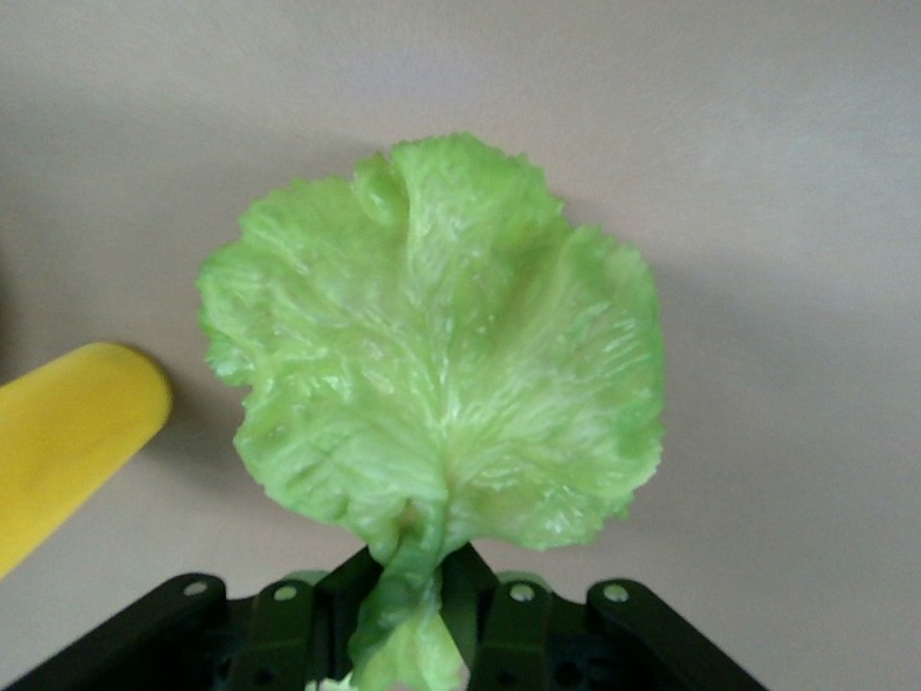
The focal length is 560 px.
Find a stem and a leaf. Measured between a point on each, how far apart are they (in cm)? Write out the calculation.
Stem: at (406, 577), depth: about 13.1 cm
Leaf: at (439, 347), depth: about 13.2 cm
Offset in the image plane: about 5.5 cm
Depth offset = 13.2 - 13.1 = 0.1 cm
Straight-line distance = sqrt(offset in the image plane^2 + depth offset^2) = sqrt(5.5^2 + 0.1^2) = 5.5 cm
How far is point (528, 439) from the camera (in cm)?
13.4
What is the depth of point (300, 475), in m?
0.128
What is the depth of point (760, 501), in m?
0.239
